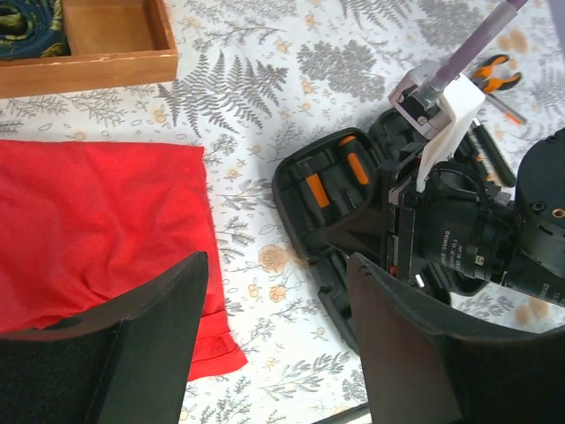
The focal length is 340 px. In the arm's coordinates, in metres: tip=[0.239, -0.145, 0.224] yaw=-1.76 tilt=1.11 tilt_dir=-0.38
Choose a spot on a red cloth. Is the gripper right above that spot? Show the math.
Red cloth: at (99, 216)
Spot straight below the gripper: (204, 274)
Offset right in the image ~ -0.097 m
Offset up in the image ~ 0.048 m
Image right, in the arm's axes = (cos(yaw), sin(yaw)) = (cos(-1.76), sin(-1.76)) = (-0.188, -0.982)
Image up, in the arm's axes = (-sin(yaw), cos(yaw)) = (0.982, -0.188)
Move = offset right * image right + offset up * image up = -0.097 * (-0.188, -0.982) + 0.048 * (0.982, -0.188) = (0.065, 0.086) m
Goal = tip + move = (0.239, -0.145) + (0.065, 0.086) = (0.304, -0.059) m
Distance to move = sqrt(0.065**2 + 0.086**2) = 0.108 m
Lined up (within 0.02 m)? 0.108 >= 0.02, so no
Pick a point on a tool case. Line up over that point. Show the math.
Tool case: at (322, 181)
Spot straight below the gripper: (204, 274)
Offset right in the image ~ 0.121 m
Offset up in the image ~ 0.103 m
Image right, in the arm's axes = (cos(yaw), sin(yaw)) = (cos(-1.76), sin(-1.76)) = (-0.188, -0.982)
Image up, in the arm's axes = (-sin(yaw), cos(yaw)) = (0.982, -0.188)
Move = offset right * image right + offset up * image up = 0.121 * (-0.188, -0.982) + 0.103 * (0.982, -0.188) = (0.078, -0.138) m
Goal = tip + move = (0.239, -0.145) + (0.078, -0.138) = (0.317, -0.283) m
Distance to move = sqrt(0.078**2 + (-0.138)**2) = 0.159 m
Lined up before the move (within 0.02 m)? 0.159 >= 0.02, so no
